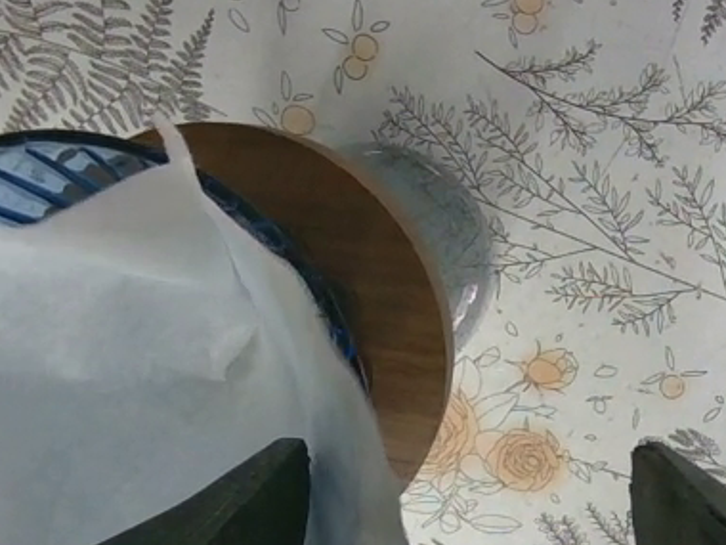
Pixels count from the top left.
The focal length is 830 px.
Input: what is distance between point (222, 108) and point (566, 207)
I need it in cm. Leave out the unit.
Output: 13.5
Input: From where this photo was taken, how far away is point (566, 207) (cm)? Leave out the unit.
Output: 30.0
Input: Estimate how far point (652, 247) lies from point (679, 43) in the physical scene. I need it in cm. Leave out the unit.
Output: 7.1
Input: Please report the distance between the lens and point (679, 43). I need it in cm. Leave out the unit.
Output: 28.1
Input: Which is farther out, point (390, 253) or point (237, 473)?
Output: point (390, 253)
